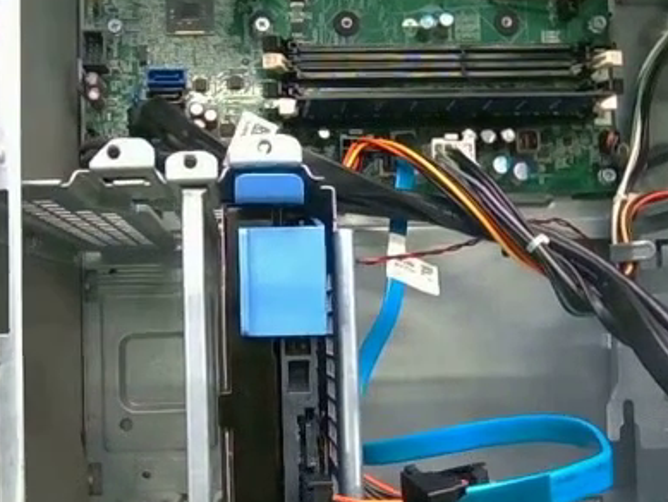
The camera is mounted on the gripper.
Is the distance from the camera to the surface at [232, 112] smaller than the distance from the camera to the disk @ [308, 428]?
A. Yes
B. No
B.
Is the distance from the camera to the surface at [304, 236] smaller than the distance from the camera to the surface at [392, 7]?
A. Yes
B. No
A.
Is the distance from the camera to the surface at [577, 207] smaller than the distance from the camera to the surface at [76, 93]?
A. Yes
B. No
B.
